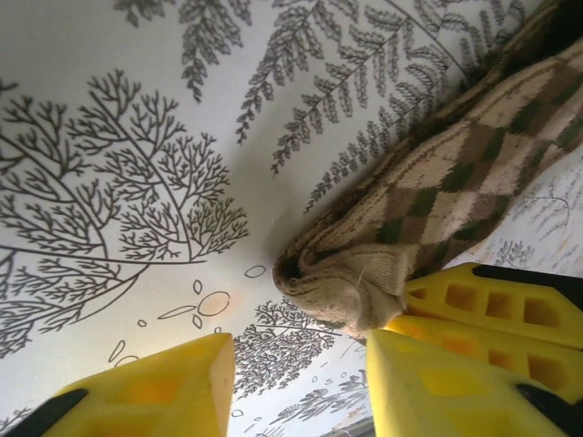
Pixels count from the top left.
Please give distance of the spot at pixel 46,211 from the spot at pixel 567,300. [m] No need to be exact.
0.14 m
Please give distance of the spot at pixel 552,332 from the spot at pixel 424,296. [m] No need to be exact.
0.04 m
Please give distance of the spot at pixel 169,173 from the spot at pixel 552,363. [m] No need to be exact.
0.12 m
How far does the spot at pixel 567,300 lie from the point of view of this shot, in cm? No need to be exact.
11 cm
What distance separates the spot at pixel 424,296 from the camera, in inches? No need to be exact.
5 in
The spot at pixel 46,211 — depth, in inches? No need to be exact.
2 in
